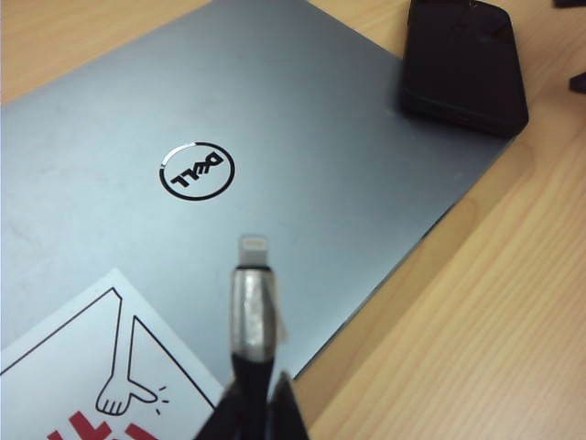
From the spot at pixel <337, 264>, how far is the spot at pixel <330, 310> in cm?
2.4
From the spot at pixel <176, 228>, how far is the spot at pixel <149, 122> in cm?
7.5
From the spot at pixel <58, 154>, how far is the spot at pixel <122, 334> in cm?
11.2
